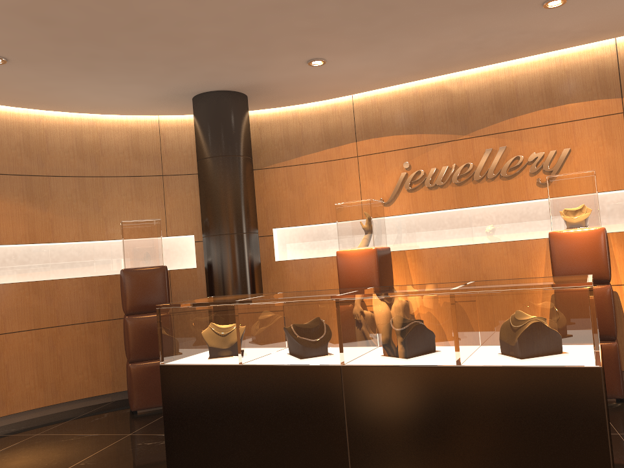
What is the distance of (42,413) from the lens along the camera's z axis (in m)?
6.18

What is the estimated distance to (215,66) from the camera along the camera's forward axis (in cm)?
539

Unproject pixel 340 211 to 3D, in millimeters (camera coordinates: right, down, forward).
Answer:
(296, -238, 6035)

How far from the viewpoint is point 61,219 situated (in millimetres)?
6432

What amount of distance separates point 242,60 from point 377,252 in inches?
89.6

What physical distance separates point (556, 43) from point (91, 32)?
421 centimetres

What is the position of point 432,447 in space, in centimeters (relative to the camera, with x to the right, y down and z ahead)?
(60, 106, 285)

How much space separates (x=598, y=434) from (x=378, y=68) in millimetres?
4223

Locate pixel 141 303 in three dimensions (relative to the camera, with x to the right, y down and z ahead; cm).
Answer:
(-177, 73, 598)

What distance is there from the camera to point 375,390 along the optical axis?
2.98 m

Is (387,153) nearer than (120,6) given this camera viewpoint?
No

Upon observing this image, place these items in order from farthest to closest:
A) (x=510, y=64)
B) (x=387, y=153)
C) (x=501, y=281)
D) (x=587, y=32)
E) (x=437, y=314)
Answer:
(x=387, y=153) → (x=510, y=64) → (x=587, y=32) → (x=501, y=281) → (x=437, y=314)

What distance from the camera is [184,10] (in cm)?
417

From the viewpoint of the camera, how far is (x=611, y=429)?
422cm

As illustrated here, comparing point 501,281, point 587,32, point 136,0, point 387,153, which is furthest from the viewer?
point 387,153

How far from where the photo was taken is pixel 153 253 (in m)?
6.10

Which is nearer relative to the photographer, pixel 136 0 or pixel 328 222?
pixel 136 0

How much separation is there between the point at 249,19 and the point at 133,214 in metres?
3.25

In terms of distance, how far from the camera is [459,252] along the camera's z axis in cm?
625

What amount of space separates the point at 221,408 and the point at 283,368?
51cm

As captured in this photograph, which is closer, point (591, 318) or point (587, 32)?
point (591, 318)

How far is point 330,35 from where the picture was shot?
4.86m

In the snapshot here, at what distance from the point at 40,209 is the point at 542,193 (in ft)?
17.6
